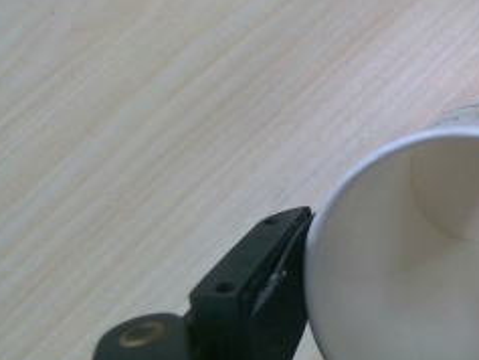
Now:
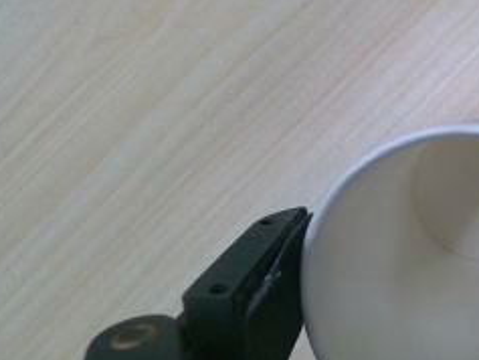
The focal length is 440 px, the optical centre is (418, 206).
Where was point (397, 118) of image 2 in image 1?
[373, 111]
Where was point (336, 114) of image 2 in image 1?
[314, 106]
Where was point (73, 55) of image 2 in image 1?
[47, 44]
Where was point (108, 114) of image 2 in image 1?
[82, 103]
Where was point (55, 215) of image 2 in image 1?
[22, 203]
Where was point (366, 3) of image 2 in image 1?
[345, 2]
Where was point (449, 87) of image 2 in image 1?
[424, 83]
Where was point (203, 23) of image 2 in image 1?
[183, 16]
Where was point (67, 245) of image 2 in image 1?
[35, 234]
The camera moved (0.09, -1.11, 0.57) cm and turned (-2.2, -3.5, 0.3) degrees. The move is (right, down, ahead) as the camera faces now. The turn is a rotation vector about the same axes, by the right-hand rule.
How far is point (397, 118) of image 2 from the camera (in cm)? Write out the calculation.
Same point in image 1: (373, 111)
Lens distortion: small
Without the rotation = (373, 111) rotated by (2.2, 3.5, -0.3) degrees = (399, 94)
Parallax in y = 94 - 118 = -24 px
Pixels from centre = 94 - 206 = -112 px
Depth = (focal length * move down - pixels from centre * move ahead) / parallax = (440 * (-1.11) - (-112) * 0.57) / (-24) = (-488.4 - (-63.84)) / (-24) = -424.56 / (-24) = 17.7 cm
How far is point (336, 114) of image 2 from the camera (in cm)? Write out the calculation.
Same point in image 1: (314, 106)
Lens distortion: small
Without the rotation = (314, 106) rotated by (2.2, 3.5, -0.3) degrees = (341, 90)
Parallax in y = 90 - 114 = -24 px
Pixels from centre = 90 - 206 = -116 px
Depth = (focal length * move down - pixels from centre * move ahead) / parallax = (440 * (-1.11) - (-116) * 0.57) / (-24) = (-488.4 - (-66.12)) / (-24) = -422.28 / (-24) = 17.6 cm
